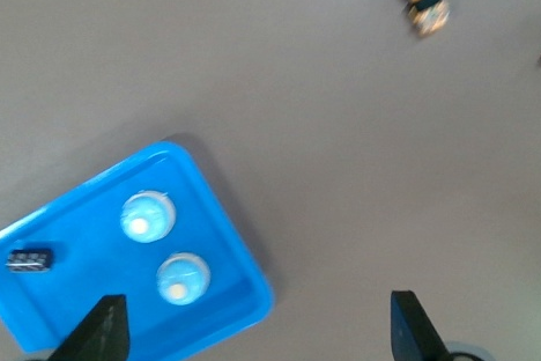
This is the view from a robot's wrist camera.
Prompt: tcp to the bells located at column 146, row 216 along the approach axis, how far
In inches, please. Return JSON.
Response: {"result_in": 14.6}

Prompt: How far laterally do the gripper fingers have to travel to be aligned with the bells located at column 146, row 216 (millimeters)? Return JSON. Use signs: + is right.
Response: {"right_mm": -159}

